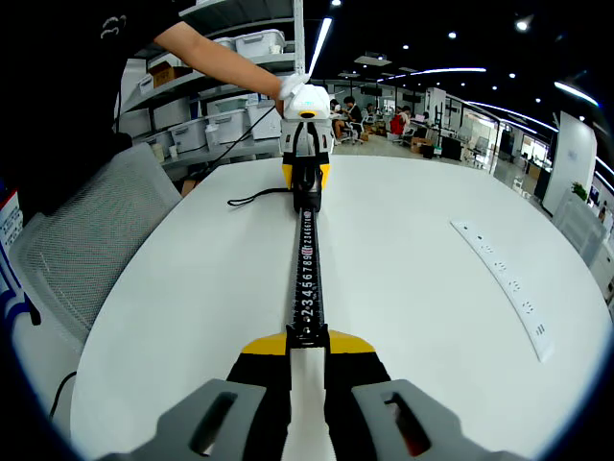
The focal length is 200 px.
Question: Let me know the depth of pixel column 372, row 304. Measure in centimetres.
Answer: Approx. 19.1 centimetres

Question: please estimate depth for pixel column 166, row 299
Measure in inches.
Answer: Approx. 7.5 inches

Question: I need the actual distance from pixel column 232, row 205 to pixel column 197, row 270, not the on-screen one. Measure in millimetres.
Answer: Approx. 164 millimetres

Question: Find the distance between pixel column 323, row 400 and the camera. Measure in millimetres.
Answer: Approx. 118 millimetres

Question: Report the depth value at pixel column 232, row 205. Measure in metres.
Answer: Approx. 0.359 metres

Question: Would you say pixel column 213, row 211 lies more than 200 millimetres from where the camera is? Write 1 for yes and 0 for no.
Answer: 1

